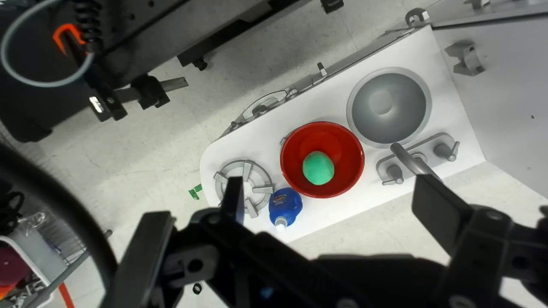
- For a 21 cm opening, is the red bowl narrow enough?
(1) Yes
(2) No
- 1
- Which sits in front relative to the camera, the tap or the red bowl?
(1) the red bowl
(2) the tap
- 2
